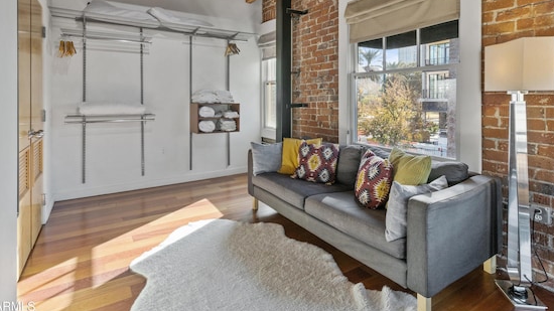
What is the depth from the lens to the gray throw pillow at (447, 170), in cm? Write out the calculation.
Opposite edges: (431, 169), (469, 176)
Physical size across the view ~ 27.6 cm
Apparent size = sqrt((469 - 431)**2 + (176 - 169)**2) = 39 px
Focal length ~ 310 px
Distance = focal length * physical size / apparent size = 310 * 27.6 / 39 = 219.4 cm
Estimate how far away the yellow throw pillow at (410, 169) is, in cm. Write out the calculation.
Opposite edges: (389, 161), (432, 161)
Physical size across the view ~ 31.2 cm
Apparent size = 432 - 389 = 43 px
Distance = focal length * physical size / apparent size = 310 * 31.2 / 43 = 224.9 cm
